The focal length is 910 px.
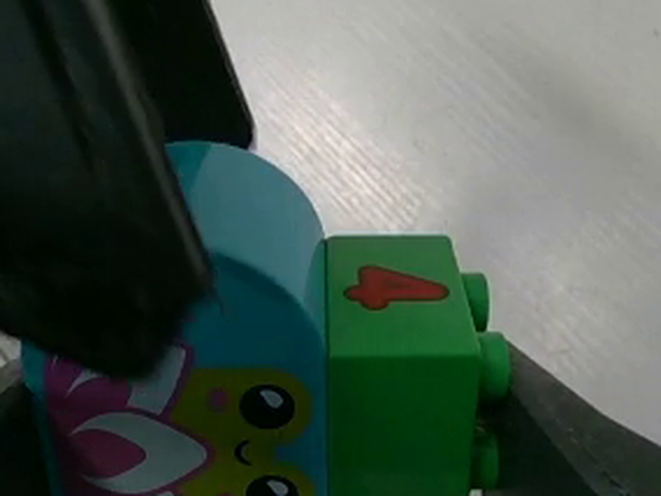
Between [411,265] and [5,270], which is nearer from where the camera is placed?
[5,270]

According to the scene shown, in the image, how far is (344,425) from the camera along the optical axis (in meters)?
0.117

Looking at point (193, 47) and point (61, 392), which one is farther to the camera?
point (193, 47)

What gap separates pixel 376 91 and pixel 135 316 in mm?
306

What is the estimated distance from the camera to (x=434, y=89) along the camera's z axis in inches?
14.39

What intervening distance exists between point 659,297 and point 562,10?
0.119 m

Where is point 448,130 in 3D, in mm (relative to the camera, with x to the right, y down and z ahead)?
(46, -46, 360)

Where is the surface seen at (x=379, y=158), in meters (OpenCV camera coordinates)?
(0.019, -0.036, 0.365)

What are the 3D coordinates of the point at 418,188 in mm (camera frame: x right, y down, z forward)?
(34, -23, 358)

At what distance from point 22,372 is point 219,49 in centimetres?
5.9

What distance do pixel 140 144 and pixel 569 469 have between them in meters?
0.053

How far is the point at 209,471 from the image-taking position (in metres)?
0.117

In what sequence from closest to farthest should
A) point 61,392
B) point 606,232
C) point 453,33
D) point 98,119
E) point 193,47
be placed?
point 98,119, point 61,392, point 193,47, point 606,232, point 453,33

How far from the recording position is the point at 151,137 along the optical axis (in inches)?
2.89

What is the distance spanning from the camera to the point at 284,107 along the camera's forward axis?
381 mm

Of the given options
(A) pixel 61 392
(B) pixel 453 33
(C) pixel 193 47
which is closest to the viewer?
(A) pixel 61 392

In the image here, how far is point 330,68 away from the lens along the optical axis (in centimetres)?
37.9

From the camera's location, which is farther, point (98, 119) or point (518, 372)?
point (518, 372)

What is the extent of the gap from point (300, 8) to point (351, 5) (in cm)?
2.2

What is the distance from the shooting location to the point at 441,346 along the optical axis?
11.5 cm

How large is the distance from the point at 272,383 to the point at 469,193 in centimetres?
25.1

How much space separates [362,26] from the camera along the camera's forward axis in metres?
0.379

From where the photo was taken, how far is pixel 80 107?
0.070 metres
